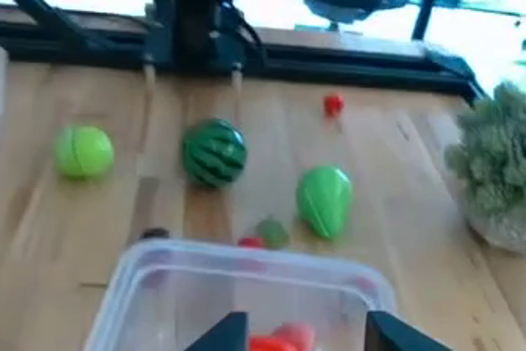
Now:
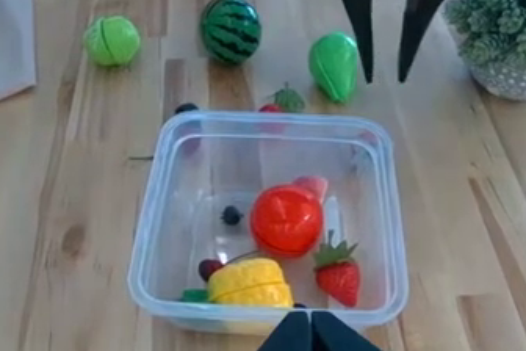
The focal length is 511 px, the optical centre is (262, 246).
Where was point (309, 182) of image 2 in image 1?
[292, 333]
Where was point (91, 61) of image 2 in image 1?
[55, 172]
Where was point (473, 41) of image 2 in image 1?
[475, 189]
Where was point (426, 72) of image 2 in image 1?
[419, 215]
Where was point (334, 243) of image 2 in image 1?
out of view
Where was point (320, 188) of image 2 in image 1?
[305, 341]
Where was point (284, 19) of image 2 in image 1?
[270, 148]
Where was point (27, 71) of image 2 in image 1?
out of view
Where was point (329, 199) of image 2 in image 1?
out of view
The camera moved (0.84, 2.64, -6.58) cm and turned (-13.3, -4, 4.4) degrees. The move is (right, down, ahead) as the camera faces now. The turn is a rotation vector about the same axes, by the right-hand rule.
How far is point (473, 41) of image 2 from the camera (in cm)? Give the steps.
Same point in image 1: (475, 189)
Lens distortion: small
Without the rotation = (475, 189) rotated by (13.3, 4, -4.4) degrees = (522, 40)
Disparity in x = 522 - 473 = 49 px
Pixels from centre = 522 - 262 = 260 px
Depth = (focal length · move right - pixels from centre · move ahead) / disparity = (511 · 0.84 - 260 · (-6.58)) / 49 = (429.24 - (-1710.8)) / 49 = 2140.04 / 49 = 43.7 cm
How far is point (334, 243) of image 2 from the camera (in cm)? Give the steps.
Same point in image 1: out of view, so can't triangulate
Estimated depth ≈ 40.0 cm
